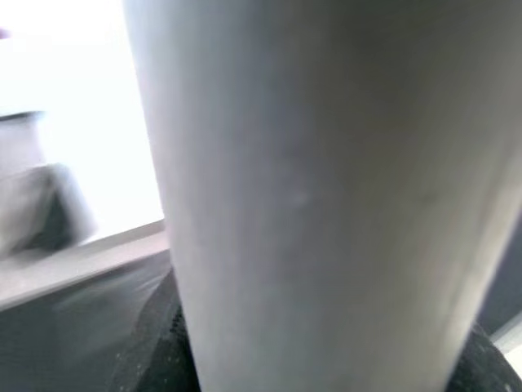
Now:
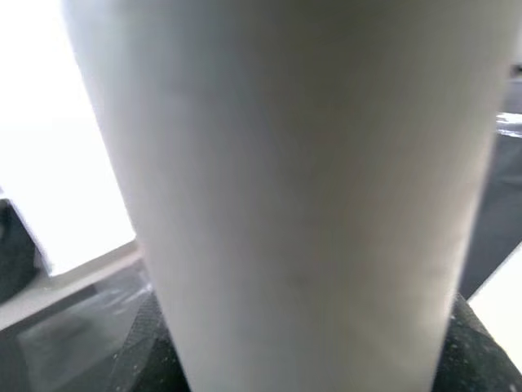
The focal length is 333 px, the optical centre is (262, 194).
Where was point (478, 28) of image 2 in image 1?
out of view
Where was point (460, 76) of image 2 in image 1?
out of view
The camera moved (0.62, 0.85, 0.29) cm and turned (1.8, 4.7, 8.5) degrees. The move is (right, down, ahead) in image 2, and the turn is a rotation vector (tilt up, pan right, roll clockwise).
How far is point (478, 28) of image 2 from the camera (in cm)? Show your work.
Match in image 1: out of view, so can't triangulate
Depth ≈ 4.1 cm
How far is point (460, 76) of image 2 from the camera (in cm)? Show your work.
Match in image 1: out of view, so can't triangulate
Depth ≈ 4.3 cm
